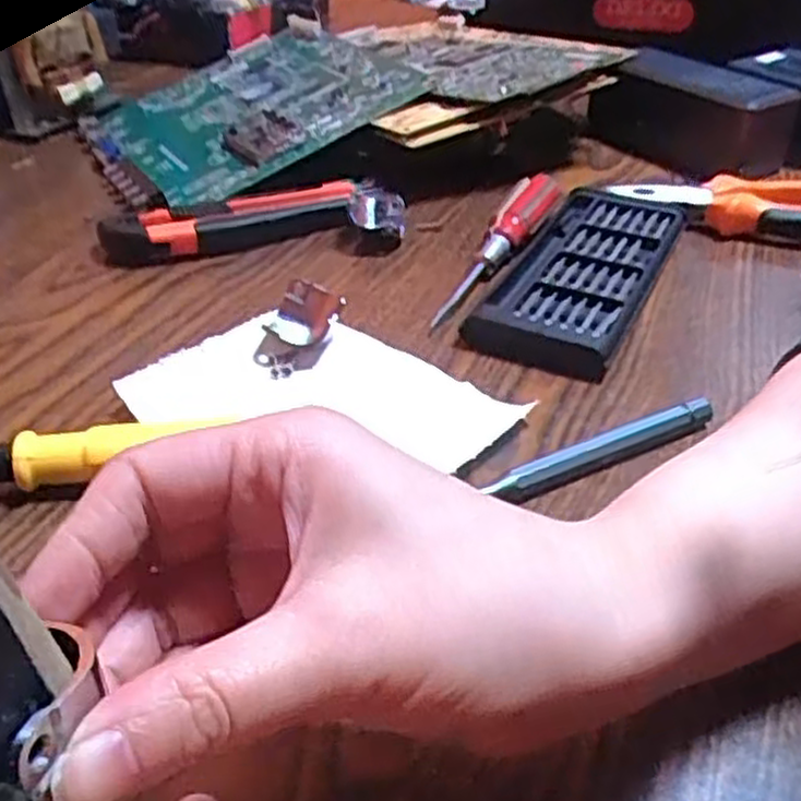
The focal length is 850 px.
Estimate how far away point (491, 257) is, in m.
0.432
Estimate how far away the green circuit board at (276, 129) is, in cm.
58.6
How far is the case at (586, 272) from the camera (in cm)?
41.7
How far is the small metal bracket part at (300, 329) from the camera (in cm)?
36.7
